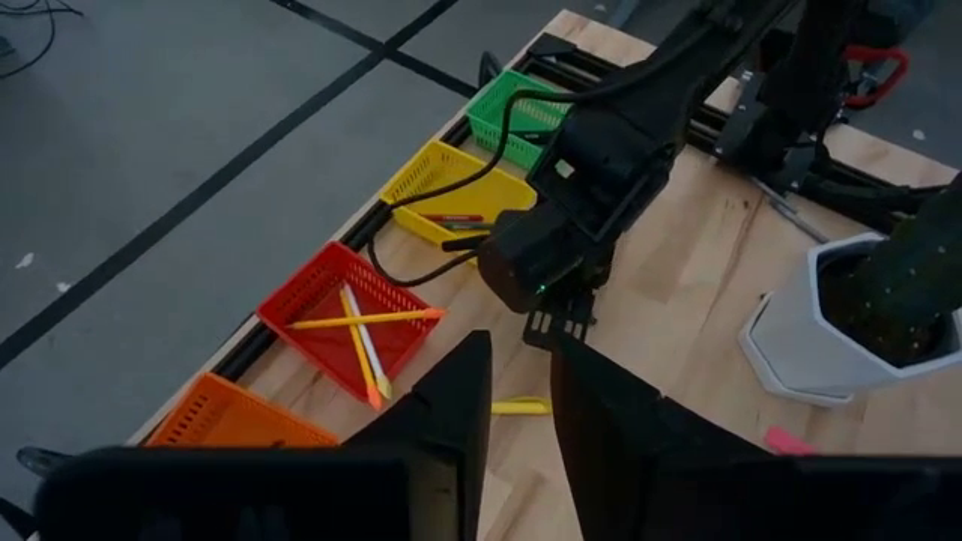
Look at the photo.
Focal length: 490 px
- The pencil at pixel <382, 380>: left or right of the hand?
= left
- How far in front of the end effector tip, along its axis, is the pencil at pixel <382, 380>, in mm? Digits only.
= 284
